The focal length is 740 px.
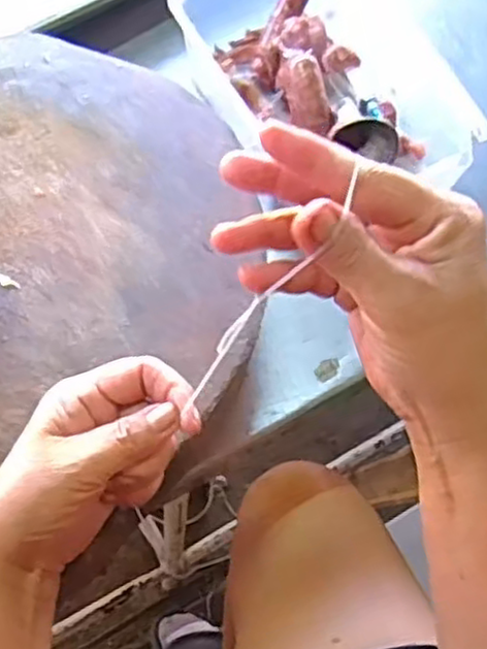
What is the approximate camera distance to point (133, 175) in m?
0.514

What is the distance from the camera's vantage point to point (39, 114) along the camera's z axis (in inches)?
20.84

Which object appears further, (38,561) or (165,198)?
(165,198)

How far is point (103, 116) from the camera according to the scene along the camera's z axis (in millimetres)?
533

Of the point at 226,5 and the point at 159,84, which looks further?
the point at 226,5

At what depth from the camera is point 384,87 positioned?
2.186 feet

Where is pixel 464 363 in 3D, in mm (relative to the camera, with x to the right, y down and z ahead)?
(87, 17, 311)

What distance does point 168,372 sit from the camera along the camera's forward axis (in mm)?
363

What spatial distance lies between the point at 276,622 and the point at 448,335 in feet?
1.129

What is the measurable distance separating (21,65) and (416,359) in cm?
39.1

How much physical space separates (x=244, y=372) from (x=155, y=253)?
116 mm

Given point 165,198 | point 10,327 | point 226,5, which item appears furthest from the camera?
point 226,5

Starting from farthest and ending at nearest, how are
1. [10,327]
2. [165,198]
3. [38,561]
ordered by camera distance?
[165,198], [10,327], [38,561]

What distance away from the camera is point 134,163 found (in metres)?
0.519

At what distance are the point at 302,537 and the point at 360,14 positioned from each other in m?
0.462

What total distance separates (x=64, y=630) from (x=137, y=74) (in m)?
0.684

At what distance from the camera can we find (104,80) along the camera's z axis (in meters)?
0.549

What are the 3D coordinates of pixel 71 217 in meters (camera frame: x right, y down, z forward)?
(-0.115, -0.070, 0.488)

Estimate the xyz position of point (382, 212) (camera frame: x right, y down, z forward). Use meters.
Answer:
(0.055, -0.045, 0.317)

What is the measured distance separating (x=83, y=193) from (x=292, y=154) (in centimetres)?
22.6

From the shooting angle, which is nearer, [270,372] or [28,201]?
[28,201]

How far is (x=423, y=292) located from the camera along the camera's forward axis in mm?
303

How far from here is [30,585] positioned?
34.0cm
